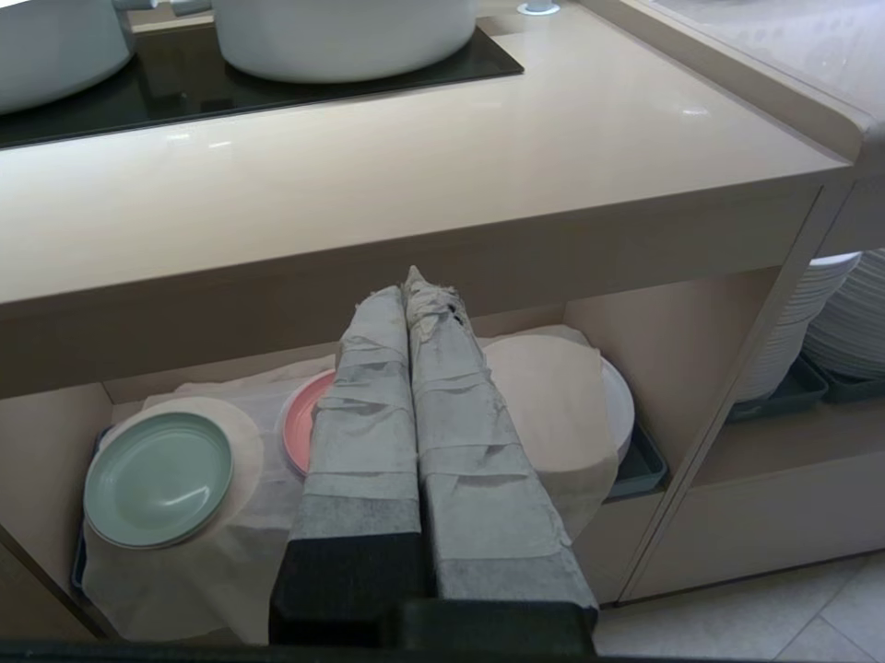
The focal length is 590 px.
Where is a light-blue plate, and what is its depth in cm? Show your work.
Location: (159, 475)
Opposite edges: (86, 480), (230, 480)
Span in the image = 230 - 86 = 144 px
Real span: about 18.9 cm
Distance from the camera = focal length * real span / span in the image = 590 * 18.9 / 144 = 77.4 cm
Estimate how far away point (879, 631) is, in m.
1.010
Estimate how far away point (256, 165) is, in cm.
52.0
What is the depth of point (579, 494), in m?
0.758
